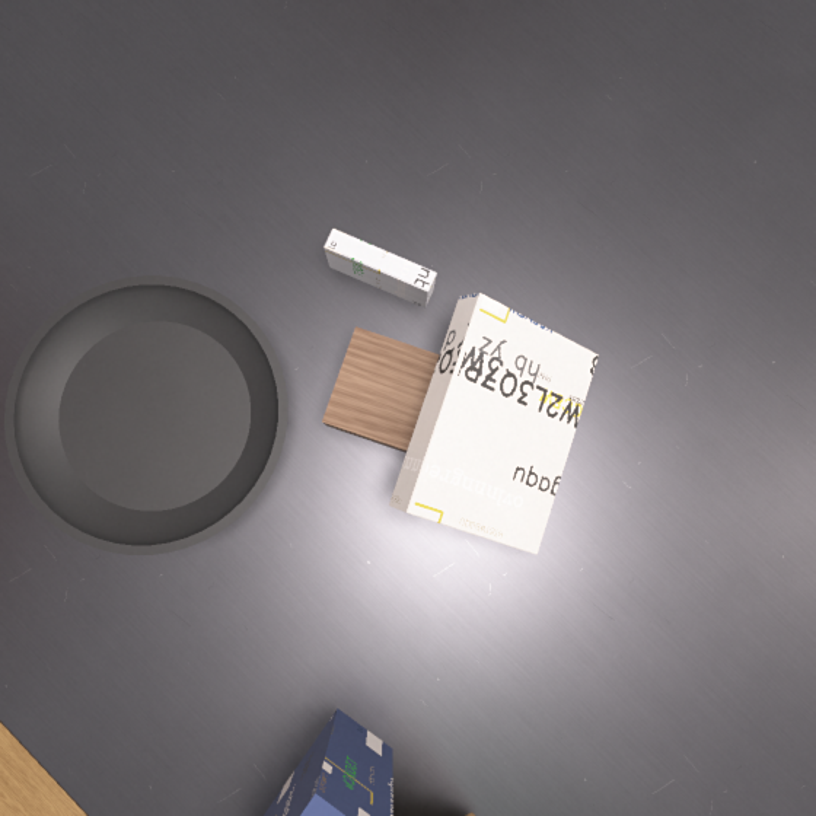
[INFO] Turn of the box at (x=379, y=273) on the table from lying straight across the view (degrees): 24
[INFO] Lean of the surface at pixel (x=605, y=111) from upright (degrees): 90
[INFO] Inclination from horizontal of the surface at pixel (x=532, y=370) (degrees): 28
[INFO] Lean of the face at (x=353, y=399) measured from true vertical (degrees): 90
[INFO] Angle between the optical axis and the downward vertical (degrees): 7
